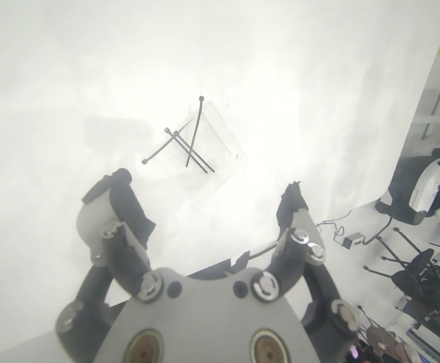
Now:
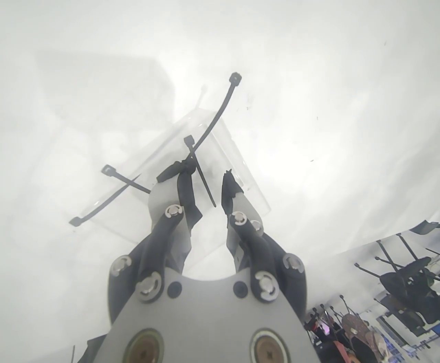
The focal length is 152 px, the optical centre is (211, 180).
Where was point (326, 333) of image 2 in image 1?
[355, 356]
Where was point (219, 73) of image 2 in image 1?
[209, 87]
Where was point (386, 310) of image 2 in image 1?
[413, 320]
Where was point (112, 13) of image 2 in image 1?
[157, 64]
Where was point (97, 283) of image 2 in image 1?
hidden
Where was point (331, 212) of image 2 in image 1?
[302, 181]
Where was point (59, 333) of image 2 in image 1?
hidden
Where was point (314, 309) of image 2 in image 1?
hidden
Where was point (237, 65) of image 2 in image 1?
[218, 83]
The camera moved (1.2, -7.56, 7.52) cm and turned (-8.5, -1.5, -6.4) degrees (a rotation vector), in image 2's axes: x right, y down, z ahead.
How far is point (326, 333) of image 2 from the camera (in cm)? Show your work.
Same point in image 1: (355, 356)
Lens distortion: small
Corrected for the turn = (355, 356) rotated by (8.5, 1.5, 6.4) degrees = (324, 326)
Shift in y = 326 - 333 = -7 px, too small to triangulate
Depth ≈ 277.7 cm
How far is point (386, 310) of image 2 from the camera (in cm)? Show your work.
Same point in image 1: (413, 320)
Lens distortion: small
Corrected for the turn = (413, 320) rotated by (8.5, 1.5, 6.4) degrees = (384, 305)
Shift in y = 305 - 310 = -5 px, too small to triangulate
Depth ≈ 361.0 cm
